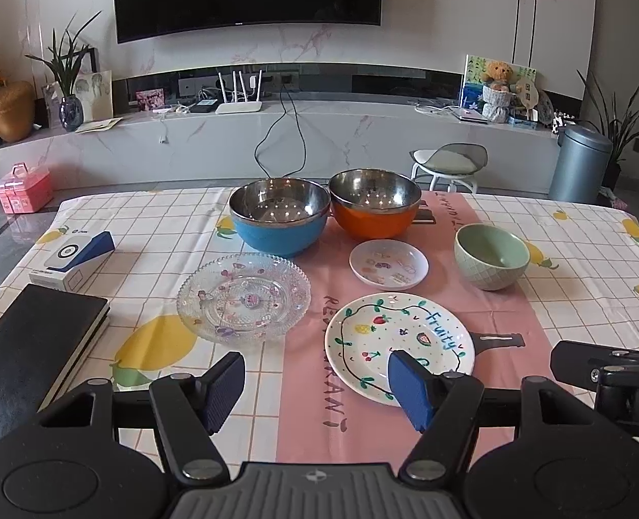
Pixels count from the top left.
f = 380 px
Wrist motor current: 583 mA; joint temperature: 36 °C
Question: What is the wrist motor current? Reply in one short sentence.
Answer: The wrist motor current is 583 mA.

Question: Estimate depth: the orange steel bowl seen at (375,211).
Answer: About 450 millimetres

Question: Give the 3D distance separating the blue steel bowl seen at (281,224) and the black notebook seen at (26,356).
Answer: About 317 millimetres

Question: The white-and-blue box seen at (72,260) or the black notebook seen at (26,356), which one's closer?
Answer: The black notebook

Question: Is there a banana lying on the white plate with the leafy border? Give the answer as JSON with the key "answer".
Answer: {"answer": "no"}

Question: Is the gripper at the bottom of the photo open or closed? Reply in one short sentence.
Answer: The gripper is open.

Question: Depth to the spot at pixel (201,235), please.
Answer: About 523 millimetres

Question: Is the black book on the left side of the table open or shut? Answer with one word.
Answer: Shut

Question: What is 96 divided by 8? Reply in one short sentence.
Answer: 96 divided by 8 is 12.

